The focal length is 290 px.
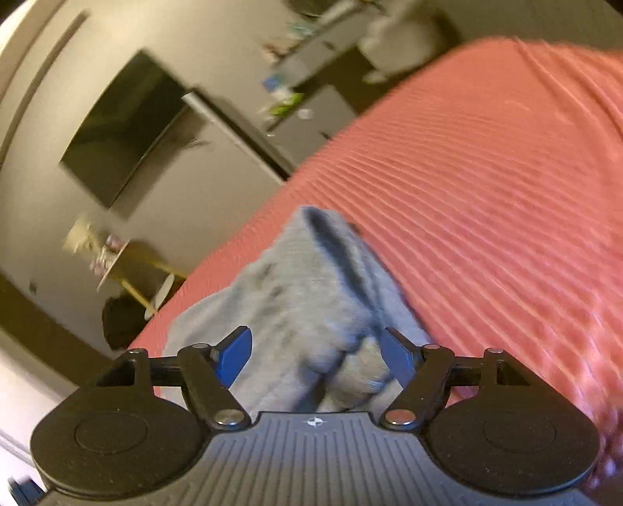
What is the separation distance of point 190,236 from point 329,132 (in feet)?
4.004

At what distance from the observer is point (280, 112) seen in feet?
4.525

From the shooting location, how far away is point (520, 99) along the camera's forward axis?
25.3 cm

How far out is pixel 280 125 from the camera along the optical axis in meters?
1.277

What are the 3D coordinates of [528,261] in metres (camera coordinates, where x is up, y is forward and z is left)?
(0.003, 0.168, -0.152)

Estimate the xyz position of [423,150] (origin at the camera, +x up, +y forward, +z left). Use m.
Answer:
(0.148, 0.336, -0.138)

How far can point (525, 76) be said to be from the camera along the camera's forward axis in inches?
10.19

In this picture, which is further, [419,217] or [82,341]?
[82,341]

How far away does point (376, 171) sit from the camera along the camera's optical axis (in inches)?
15.07

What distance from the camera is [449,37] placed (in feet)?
3.286

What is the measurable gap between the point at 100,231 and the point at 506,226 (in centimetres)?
234.9

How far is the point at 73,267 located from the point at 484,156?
2.681 m

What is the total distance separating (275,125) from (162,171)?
2.943ft

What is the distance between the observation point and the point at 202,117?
1548 mm

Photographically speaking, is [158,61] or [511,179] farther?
[158,61]

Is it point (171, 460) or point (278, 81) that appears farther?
point (278, 81)

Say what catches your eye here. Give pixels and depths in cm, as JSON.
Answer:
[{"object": "dark TV", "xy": [124, 129], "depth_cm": 137.0}]

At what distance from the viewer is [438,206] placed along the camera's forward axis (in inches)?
10.45
